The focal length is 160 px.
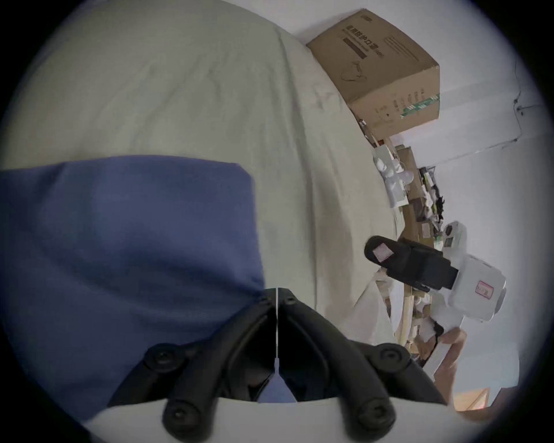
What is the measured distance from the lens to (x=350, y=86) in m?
0.510

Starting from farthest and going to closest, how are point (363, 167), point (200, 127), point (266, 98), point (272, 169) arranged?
point (363, 167) → point (266, 98) → point (272, 169) → point (200, 127)

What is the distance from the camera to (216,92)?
0.123m

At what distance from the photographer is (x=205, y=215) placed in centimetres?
10.0

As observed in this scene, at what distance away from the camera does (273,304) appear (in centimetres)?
8.6

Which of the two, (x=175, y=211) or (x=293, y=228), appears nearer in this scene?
(x=175, y=211)

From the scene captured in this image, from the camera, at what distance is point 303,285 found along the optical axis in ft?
0.478

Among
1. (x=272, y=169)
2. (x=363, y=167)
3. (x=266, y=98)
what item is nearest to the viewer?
(x=272, y=169)

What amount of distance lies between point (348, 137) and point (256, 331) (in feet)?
1.447

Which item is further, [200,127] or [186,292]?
[200,127]

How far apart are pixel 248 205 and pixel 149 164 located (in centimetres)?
7.7

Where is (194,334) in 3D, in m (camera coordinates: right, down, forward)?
(-0.050, 0.069, 0.077)

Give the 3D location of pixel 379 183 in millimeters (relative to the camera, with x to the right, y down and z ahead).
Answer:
(356, -135, 493)

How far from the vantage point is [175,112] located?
9.5 centimetres

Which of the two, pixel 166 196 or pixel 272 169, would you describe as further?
pixel 272 169

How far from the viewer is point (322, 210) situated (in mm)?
191

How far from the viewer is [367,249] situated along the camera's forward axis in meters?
0.185

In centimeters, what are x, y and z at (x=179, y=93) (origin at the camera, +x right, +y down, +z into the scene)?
(-8.6, -11.4, 9.7)

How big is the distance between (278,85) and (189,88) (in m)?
0.153

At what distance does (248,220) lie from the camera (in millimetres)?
120

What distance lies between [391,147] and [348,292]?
52.90 inches

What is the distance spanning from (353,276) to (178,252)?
229mm

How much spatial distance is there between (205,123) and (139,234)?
99 millimetres
